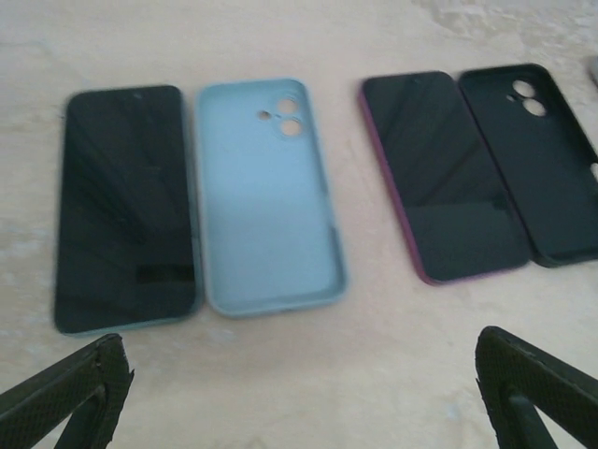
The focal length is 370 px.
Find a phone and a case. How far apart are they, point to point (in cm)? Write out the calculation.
Phone: pixel (127, 231), depth ~ 19.2 cm
Case: pixel (273, 253), depth ~ 19.7 cm
Gap across the image ~ 7.8 cm
Depth gap = 19.7 - 19.2 = 0.5 cm
Distance = sqrt(gap across the image**2 + depth gap**2) = sqrt(7.8**2 + 0.5**2) = 7.8 cm
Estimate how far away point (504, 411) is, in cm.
7.8
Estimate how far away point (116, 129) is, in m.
0.215
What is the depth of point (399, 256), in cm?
20.9
